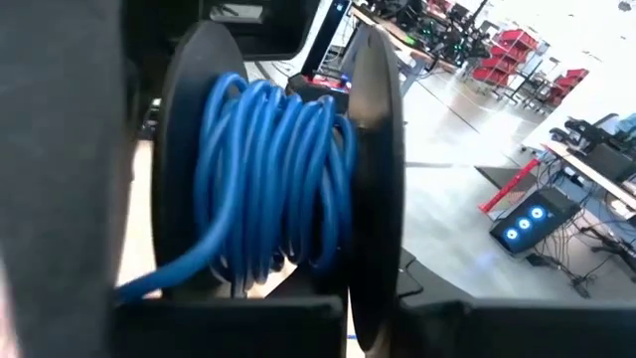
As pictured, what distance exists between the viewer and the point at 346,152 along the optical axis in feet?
0.278

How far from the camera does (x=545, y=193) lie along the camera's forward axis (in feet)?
7.388

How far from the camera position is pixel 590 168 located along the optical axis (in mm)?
2206

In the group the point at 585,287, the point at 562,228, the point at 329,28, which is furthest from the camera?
the point at 562,228

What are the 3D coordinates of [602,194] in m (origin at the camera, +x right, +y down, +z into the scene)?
(2.146, 0.141, 2.367)

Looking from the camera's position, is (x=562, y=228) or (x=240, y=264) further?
(x=562, y=228)

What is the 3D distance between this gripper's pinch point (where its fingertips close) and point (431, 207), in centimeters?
247.0

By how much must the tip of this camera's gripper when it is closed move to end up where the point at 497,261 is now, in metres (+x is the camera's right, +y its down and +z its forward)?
(1.263, 0.583, 2.125)

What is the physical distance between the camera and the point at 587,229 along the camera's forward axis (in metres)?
2.662

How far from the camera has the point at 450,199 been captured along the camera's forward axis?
104.63 inches

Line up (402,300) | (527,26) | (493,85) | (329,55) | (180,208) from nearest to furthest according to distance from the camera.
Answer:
(402,300), (180,208), (329,55), (527,26), (493,85)

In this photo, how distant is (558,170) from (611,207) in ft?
1.385

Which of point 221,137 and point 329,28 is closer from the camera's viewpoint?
point 221,137

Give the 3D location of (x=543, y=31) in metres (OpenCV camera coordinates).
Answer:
(3.518, -2.243, 4.902)

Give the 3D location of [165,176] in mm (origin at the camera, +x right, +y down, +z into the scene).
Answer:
(-35, 0, 73)

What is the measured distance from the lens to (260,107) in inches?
3.50

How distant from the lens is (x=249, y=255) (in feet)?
0.275

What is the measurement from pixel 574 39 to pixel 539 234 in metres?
4.187

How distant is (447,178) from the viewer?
2951 millimetres

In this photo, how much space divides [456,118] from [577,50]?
2160 millimetres

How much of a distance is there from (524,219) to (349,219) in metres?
2.676

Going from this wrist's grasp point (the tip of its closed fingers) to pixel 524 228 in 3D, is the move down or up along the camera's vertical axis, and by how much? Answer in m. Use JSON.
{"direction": "down", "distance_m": 0.358}

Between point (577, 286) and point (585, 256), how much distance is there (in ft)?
1.553

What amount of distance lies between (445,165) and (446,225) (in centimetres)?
104.0

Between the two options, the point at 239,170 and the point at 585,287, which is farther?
the point at 585,287

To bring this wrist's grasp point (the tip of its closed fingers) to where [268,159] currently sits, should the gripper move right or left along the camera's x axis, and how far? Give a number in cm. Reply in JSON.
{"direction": "left", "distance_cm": 2.3}

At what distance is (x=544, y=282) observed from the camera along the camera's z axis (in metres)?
2.287
